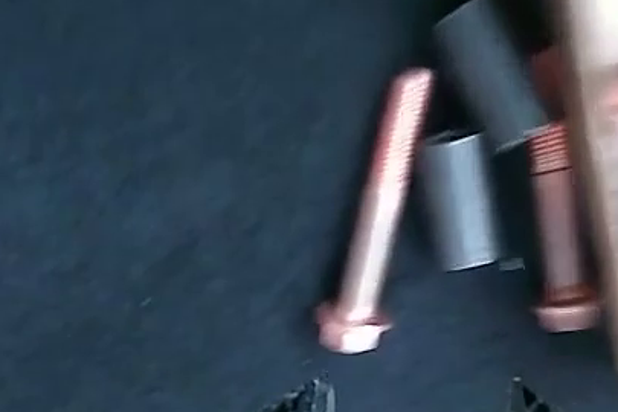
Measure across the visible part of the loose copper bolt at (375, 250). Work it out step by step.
True size ~ 8.5 cm
Edges: (343, 352), (433, 72)
Size in pixels = sqrt((433 - 343)**2 + (352 - 72)**2) = 294 px
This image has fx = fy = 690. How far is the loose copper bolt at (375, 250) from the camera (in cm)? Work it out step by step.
Distance from the camera = focal length * true size / size in pixels = 690 * 8.5 / 294 = 19.9 cm
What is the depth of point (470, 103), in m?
0.183
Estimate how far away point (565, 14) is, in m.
0.166
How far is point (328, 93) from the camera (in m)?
0.190
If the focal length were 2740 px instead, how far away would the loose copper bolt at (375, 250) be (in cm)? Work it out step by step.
Distance from the camera = focal length * true size / size in pixels = 2740 * 8.5 / 294 = 79.2 cm
